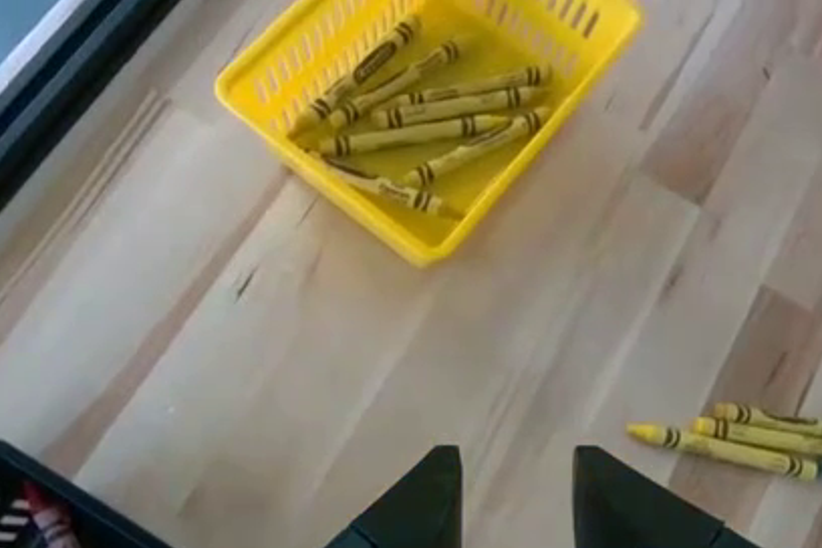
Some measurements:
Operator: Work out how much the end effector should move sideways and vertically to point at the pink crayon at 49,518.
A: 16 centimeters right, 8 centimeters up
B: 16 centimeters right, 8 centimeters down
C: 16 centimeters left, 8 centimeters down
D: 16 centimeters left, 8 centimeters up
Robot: C
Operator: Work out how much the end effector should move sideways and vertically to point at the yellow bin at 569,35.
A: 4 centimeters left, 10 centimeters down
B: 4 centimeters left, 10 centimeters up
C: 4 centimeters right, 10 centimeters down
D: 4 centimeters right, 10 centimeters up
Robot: D
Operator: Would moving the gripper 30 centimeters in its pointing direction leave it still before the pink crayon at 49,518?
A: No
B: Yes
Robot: A
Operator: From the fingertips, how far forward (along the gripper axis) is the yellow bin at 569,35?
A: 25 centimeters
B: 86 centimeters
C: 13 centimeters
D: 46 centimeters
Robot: A
